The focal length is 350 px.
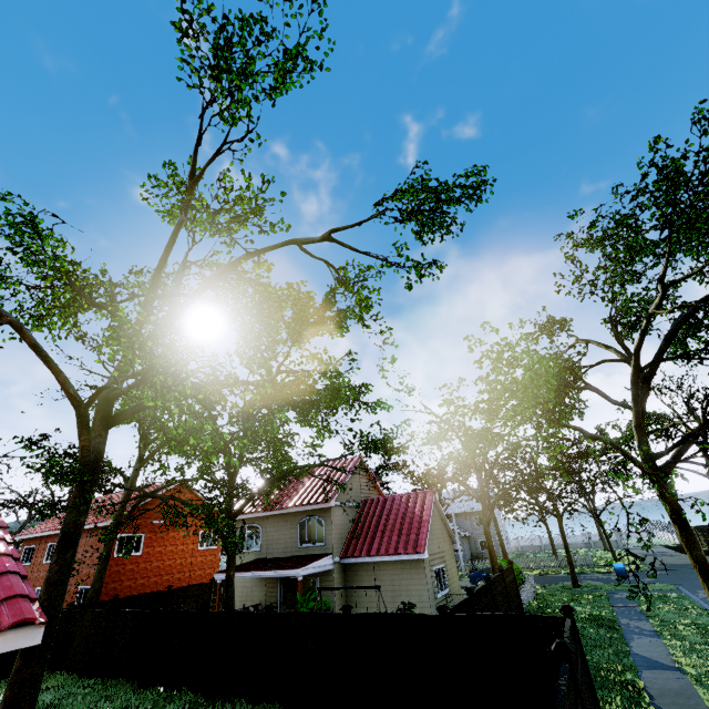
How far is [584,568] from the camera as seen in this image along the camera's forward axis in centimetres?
3338

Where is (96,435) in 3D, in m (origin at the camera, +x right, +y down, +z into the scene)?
(-10.76, 3.40, 14.80)

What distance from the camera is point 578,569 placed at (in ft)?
109

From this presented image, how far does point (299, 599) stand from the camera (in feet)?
55.4

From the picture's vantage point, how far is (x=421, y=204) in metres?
18.8

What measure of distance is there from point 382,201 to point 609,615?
950 inches

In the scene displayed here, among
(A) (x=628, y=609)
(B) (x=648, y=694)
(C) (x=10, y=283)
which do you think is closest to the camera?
(B) (x=648, y=694)

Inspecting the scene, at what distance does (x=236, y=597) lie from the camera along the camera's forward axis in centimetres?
2253

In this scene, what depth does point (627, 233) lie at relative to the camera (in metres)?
24.2

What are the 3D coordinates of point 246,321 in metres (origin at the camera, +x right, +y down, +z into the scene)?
(-5.38, -1.63, 17.66)

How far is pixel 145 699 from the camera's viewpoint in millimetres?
12039

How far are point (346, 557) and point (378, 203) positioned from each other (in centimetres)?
2017

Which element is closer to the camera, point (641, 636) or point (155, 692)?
point (155, 692)

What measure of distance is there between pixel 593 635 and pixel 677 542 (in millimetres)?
54239

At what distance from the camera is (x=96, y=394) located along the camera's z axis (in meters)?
13.9

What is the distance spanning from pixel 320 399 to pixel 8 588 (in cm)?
1289

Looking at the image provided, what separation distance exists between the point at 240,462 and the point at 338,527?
339 inches

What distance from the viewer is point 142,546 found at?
2658 centimetres

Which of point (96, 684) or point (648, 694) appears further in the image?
point (96, 684)

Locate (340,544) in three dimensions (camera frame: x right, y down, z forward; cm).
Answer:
(-83, 1141, 2130)

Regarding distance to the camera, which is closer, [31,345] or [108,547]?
[31,345]

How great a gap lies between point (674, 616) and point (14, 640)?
2401cm

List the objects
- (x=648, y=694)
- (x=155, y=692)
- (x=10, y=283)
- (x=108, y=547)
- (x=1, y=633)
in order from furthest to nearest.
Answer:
(x=108, y=547)
(x=10, y=283)
(x=155, y=692)
(x=648, y=694)
(x=1, y=633)
